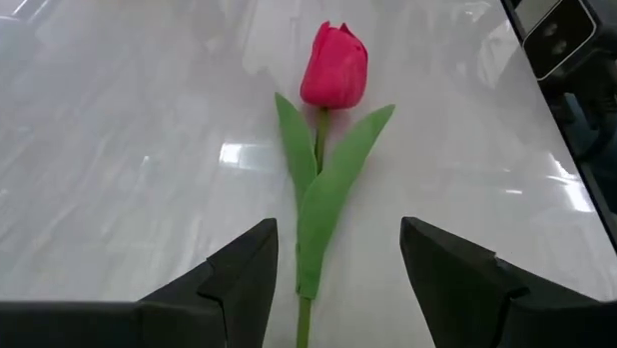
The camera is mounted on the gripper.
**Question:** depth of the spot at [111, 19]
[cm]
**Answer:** 21.1

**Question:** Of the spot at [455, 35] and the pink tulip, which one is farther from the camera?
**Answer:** spot at [455, 35]

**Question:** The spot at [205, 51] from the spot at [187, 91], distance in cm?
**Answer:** 3.6

